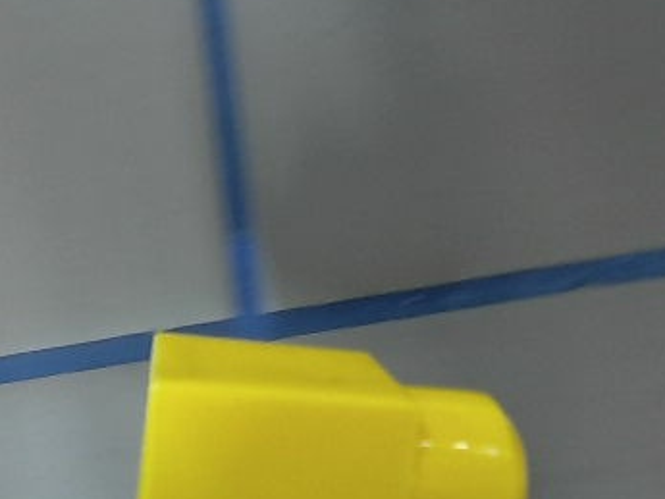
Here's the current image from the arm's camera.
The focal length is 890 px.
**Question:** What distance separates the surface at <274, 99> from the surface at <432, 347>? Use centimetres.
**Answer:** 10.5 cm.

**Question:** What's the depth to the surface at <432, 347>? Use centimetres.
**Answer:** 32.4 cm.

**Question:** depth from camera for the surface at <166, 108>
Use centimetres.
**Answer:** 31.8 cm.

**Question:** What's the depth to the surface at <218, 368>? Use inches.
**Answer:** 5.4 in.

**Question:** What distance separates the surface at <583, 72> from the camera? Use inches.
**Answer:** 12.7 in.

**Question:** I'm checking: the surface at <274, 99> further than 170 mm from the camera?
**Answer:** Yes.

